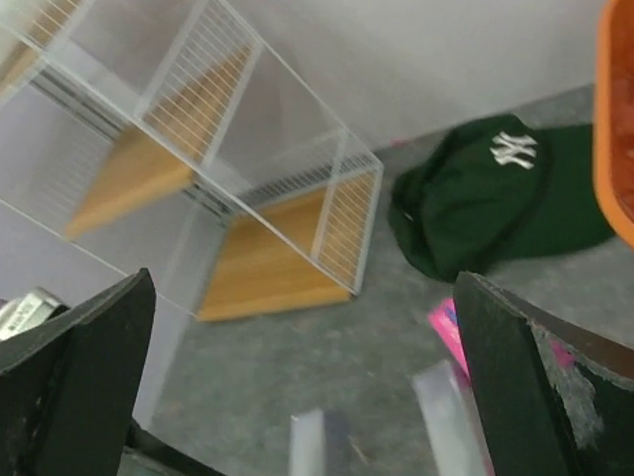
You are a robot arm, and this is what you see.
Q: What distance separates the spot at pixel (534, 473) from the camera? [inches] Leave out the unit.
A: 4.0
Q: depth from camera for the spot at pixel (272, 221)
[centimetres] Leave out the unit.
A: 81.2
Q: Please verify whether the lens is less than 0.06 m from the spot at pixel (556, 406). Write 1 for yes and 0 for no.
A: 0
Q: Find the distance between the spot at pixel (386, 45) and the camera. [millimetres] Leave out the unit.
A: 604
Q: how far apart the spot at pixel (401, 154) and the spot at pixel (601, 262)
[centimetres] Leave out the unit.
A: 31.6
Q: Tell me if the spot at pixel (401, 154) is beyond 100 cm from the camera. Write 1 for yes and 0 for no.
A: 0
